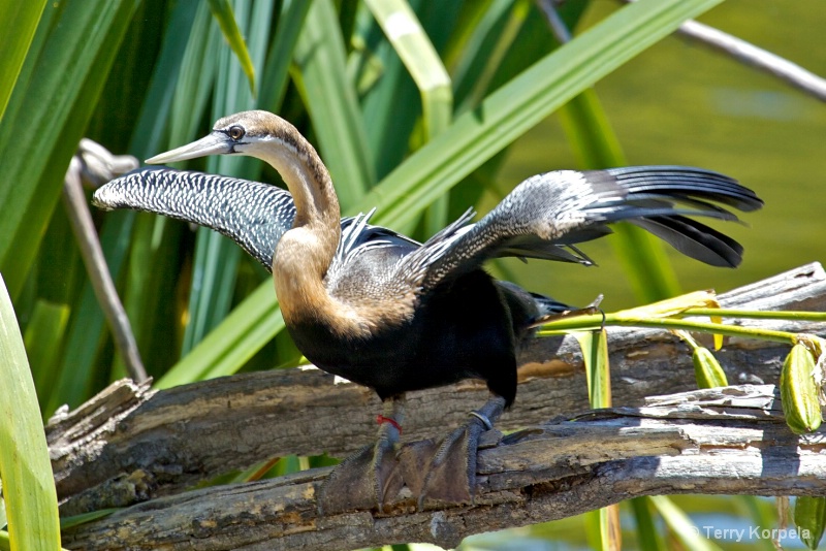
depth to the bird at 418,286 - 1.4 m
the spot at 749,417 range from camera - 1.3 m
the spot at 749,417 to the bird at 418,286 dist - 0.3 m
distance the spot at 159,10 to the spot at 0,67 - 0.5 m
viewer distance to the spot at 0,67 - 1.2 m
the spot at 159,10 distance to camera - 1.6 m
